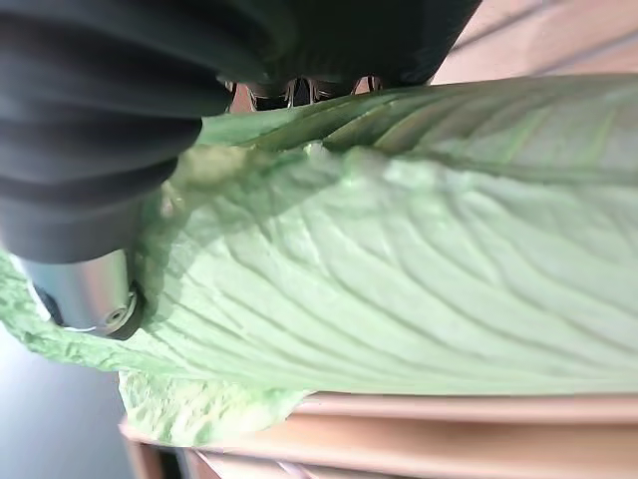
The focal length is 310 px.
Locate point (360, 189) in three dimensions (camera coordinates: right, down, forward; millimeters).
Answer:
(11, -13, 64)

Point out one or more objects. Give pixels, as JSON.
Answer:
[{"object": "cabbage", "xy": [399, 260]}]

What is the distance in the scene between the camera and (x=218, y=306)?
81 millimetres

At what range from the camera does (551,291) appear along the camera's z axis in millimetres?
61

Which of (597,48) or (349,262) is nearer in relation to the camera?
(349,262)

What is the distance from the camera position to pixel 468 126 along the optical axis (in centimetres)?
6.1

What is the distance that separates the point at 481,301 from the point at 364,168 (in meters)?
0.037

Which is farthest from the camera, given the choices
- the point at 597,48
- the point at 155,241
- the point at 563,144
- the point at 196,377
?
the point at 597,48

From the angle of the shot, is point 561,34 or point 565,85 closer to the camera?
point 565,85

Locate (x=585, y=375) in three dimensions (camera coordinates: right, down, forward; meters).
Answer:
(0.062, 0.027, 0.070)

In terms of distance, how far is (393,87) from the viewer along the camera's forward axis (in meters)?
0.083

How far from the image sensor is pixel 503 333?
68mm

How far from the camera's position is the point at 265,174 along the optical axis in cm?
7.1

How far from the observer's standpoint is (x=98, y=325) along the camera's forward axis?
7.9 cm

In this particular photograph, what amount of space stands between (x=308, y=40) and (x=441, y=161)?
35 mm

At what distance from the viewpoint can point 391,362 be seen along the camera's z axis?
3.11 inches

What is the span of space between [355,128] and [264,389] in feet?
0.279
